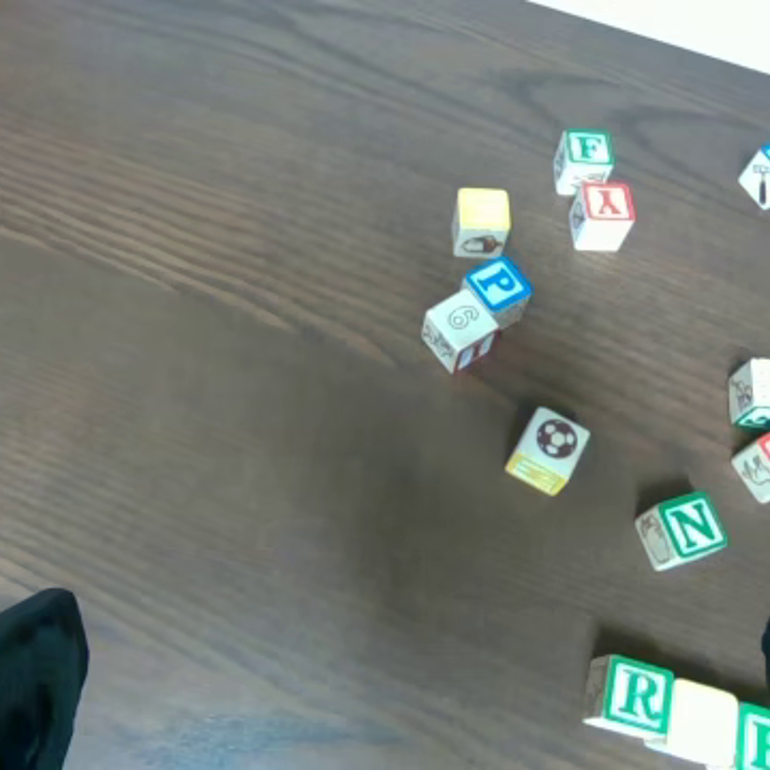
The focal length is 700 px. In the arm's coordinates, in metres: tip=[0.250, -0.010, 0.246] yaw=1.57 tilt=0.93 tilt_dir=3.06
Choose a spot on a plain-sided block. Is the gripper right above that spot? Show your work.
Plain-sided block: at (550, 448)
Going straight down, the gripper lands at: (353, 704)
Offset right in the image ≈ 0.093 m
Offset up in the image ≈ 0.119 m
Image right, in the arm's axes = (cos(yaw), sin(yaw)) = (cos(1.57), sin(1.57)) = (0.001, 1.000)
Image up, in the arm's axes = (-sin(yaw), cos(yaw)) = (-1.000, 0.001)
Move = offset right × image right + offset up × image up = 0.093 × (0.001, 1.000) + 0.119 × (-1.000, 0.001) = (-0.119, 0.093) m
New position = tip + move = (0.250, -0.010) + (-0.119, 0.093) = (0.131, 0.083) m
Distance to move = √((-0.119)² + 0.093²) = 0.151 m
Lined up (within 0.02 m)? 0.151 ≥ 0.02, so no
